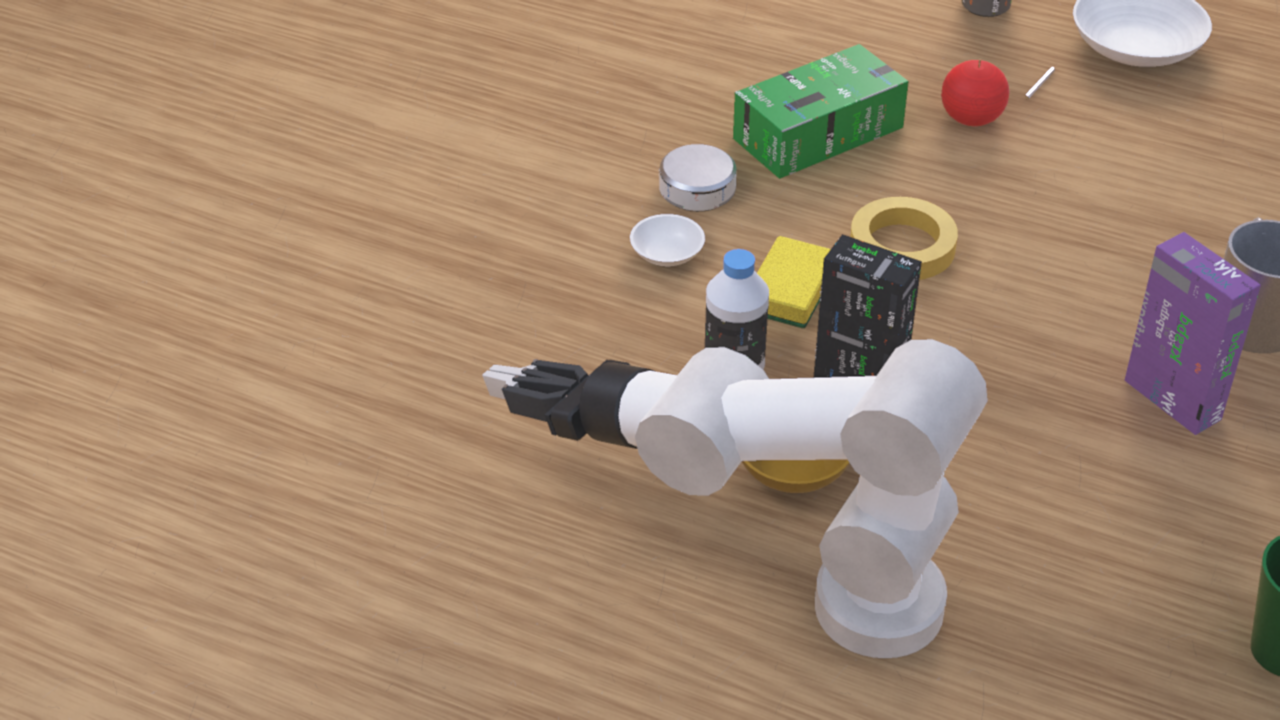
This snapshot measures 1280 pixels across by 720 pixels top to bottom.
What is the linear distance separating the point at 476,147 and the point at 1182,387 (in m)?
0.838

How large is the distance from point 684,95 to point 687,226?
26.8 centimetres

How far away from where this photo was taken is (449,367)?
193.6 centimetres

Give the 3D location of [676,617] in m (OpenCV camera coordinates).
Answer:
(0.032, 0.227, 1.699)

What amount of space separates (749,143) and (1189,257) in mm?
575

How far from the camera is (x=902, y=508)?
1.565 m

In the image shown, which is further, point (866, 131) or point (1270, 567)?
point (866, 131)

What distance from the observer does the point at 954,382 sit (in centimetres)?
151.4

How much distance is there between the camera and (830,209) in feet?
6.967

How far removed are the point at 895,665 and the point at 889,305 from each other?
0.337 m

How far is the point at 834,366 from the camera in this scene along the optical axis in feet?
6.127

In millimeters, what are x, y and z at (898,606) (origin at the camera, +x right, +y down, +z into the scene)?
(222, 212, 1655)

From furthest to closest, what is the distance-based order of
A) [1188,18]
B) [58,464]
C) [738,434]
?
[1188,18] > [58,464] > [738,434]

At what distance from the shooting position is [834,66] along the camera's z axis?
221.0 centimetres

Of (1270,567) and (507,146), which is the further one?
(507,146)

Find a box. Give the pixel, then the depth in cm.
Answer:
(863, 308), 180.1 cm

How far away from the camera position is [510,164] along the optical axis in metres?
2.183

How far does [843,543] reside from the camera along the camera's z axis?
1601 millimetres
